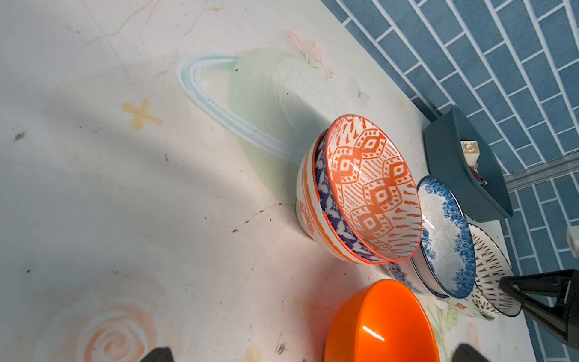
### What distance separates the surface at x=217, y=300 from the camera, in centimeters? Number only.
19.3

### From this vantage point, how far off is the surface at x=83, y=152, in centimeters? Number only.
17.6

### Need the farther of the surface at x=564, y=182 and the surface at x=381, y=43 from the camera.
surface at x=564, y=182

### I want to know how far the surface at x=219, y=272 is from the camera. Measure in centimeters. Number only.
20.1

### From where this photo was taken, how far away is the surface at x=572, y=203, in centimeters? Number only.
64.1

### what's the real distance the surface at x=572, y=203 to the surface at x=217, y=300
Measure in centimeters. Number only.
86.0

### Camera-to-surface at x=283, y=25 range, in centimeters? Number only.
36.4

